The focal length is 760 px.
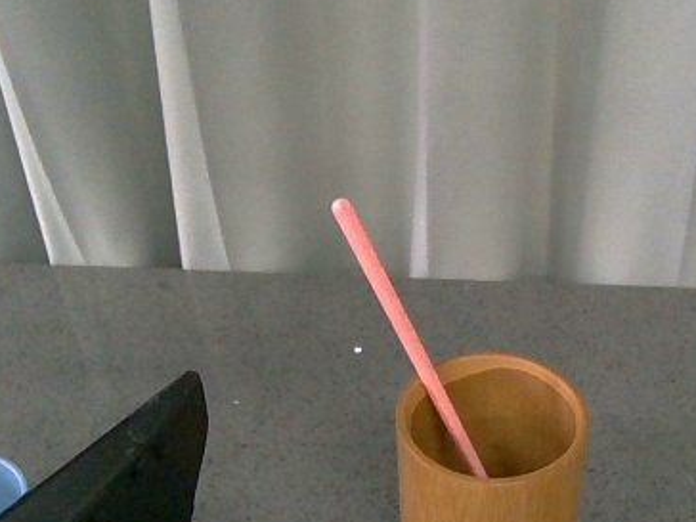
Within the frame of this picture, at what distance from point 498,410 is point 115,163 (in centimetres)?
42.0

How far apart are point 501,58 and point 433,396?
0.291 meters

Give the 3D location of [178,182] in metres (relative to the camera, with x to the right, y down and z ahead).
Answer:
(-0.135, -0.064, 0.633)

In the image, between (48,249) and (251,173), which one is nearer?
(251,173)

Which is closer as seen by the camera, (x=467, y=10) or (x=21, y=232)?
(x=467, y=10)

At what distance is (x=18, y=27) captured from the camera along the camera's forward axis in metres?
0.570

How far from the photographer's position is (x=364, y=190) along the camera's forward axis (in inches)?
25.30

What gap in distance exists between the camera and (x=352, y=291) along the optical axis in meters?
0.637

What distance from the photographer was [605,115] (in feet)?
1.813

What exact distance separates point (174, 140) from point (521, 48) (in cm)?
27.3

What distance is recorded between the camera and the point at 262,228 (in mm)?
653

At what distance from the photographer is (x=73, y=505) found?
0.257 ft

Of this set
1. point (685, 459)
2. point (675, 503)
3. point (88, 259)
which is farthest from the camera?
point (88, 259)

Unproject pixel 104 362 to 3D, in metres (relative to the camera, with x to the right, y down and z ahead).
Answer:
(-0.177, 0.074, 0.589)

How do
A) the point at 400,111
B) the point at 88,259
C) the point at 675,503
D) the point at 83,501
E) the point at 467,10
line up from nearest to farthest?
the point at 83,501 → the point at 675,503 → the point at 467,10 → the point at 400,111 → the point at 88,259

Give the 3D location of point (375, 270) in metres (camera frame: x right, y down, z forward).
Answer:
(0.012, 0.004, 0.328)

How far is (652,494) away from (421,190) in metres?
0.284

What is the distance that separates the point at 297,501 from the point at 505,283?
266 millimetres

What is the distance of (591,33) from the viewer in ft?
1.739

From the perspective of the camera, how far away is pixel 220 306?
2.079 feet

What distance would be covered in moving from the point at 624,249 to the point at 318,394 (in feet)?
0.901

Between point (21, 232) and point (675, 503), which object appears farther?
point (21, 232)

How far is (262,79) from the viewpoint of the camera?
57.5cm
